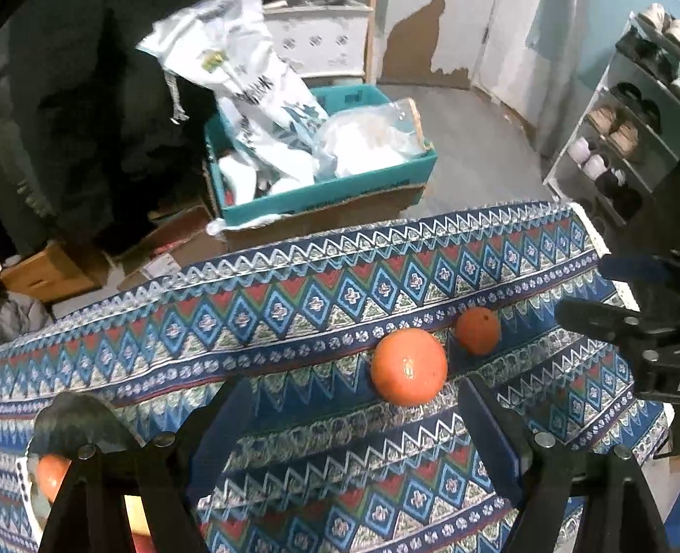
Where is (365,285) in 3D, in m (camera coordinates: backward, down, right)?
(-0.307, 0.009, 0.026)

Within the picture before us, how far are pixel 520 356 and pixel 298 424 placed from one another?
243 millimetres

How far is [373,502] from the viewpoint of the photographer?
205mm

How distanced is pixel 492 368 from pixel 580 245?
255mm

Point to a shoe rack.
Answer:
(644, 123)

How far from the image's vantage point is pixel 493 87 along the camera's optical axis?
51.96 inches

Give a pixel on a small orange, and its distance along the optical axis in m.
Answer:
(477, 330), 0.260 m

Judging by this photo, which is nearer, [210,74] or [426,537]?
[426,537]

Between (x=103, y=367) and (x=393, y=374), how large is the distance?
0.987 ft

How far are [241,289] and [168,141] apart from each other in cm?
31.8

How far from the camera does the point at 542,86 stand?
1047 mm

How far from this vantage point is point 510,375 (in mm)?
275

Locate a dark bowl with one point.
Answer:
(78, 424)

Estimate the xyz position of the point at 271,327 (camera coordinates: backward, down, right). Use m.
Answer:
(-0.277, 0.047, -0.064)

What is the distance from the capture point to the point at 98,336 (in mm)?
255

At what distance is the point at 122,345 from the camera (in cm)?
25.8

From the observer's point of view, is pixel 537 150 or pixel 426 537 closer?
pixel 426 537

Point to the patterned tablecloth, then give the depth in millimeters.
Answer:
[306,317], 288 millimeters

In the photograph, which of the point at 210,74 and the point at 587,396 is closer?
the point at 587,396

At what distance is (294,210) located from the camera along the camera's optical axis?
1.393 ft

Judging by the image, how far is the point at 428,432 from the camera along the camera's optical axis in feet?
0.80
